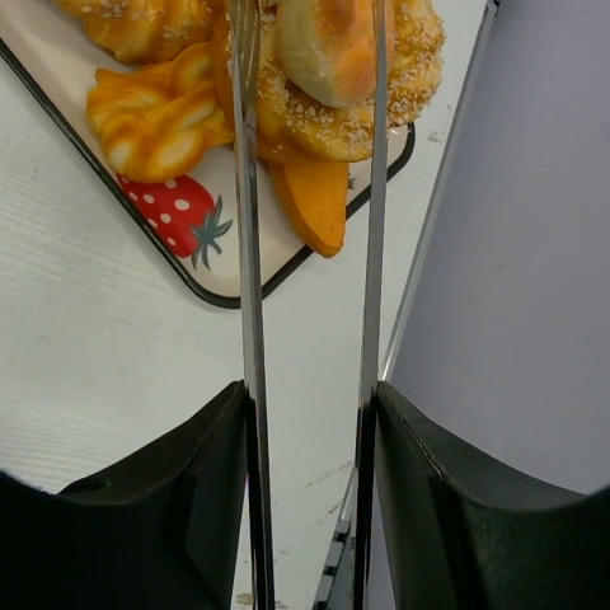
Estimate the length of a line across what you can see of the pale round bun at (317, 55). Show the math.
Real span: about 4.4 cm
Opposite edges: (277, 55), (375, 55)
Span in the image = 375 - 277 = 98 px
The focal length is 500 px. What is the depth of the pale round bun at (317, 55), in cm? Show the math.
Distance from the camera = focal length * real span / span in the image = 500 * 4.4 / 98 = 22.4 cm
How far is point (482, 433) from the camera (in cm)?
40.4
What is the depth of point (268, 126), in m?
0.255
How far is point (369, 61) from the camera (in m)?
0.225
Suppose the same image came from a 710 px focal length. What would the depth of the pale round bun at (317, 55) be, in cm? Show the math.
Distance from the camera = focal length * real span / span in the image = 710 * 4.4 / 98 = 31.9 cm
